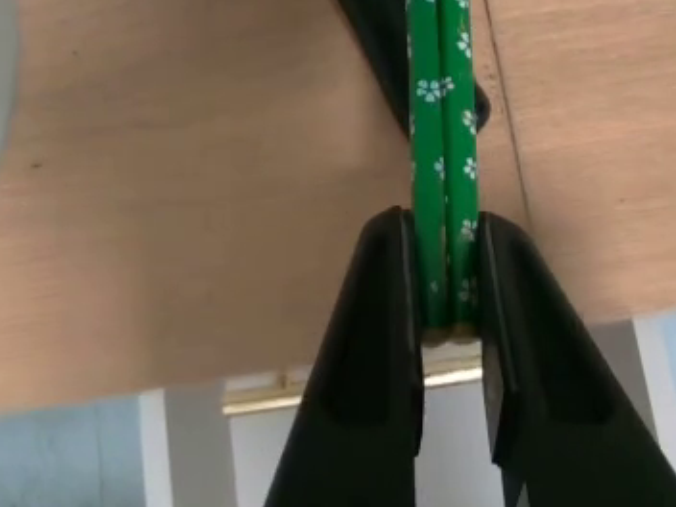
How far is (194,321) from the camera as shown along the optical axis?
0.562 feet

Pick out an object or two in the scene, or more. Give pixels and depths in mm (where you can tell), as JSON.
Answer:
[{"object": "chopsticks", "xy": [438, 96]}, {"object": "table", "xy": [169, 193], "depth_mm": 175}]

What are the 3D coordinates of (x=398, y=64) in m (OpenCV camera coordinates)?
(0.016, -0.049, 0.162)

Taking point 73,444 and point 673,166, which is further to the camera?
point 73,444

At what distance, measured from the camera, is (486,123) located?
0.17 m

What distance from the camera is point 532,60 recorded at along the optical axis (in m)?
0.18

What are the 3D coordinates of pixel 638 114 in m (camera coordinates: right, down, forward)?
(0.084, -0.039, 0.170)

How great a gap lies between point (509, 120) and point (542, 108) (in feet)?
0.03

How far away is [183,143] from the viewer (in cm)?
17.7

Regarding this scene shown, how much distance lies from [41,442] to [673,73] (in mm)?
992

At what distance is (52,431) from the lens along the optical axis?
95.0 cm

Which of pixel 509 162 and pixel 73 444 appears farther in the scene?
pixel 73 444

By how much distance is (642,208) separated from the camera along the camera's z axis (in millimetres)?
163

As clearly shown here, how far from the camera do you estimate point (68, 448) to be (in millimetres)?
943

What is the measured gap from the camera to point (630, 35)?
176 mm

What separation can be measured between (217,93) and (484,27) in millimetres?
78
